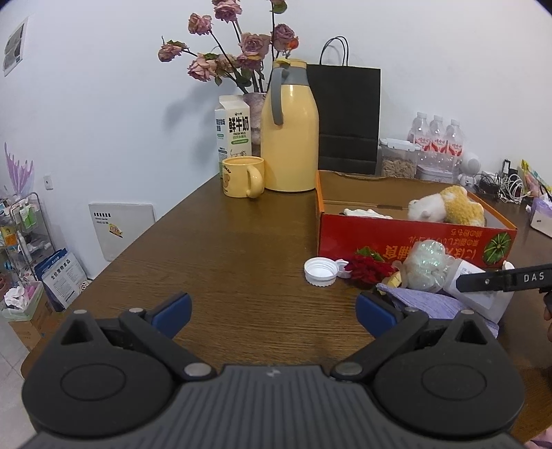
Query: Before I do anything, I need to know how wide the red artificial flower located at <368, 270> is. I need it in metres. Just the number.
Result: 0.028
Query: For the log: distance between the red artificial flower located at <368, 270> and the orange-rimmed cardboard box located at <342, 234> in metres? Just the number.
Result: 0.060
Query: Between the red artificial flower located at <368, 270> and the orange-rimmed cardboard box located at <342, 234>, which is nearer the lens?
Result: red artificial flower
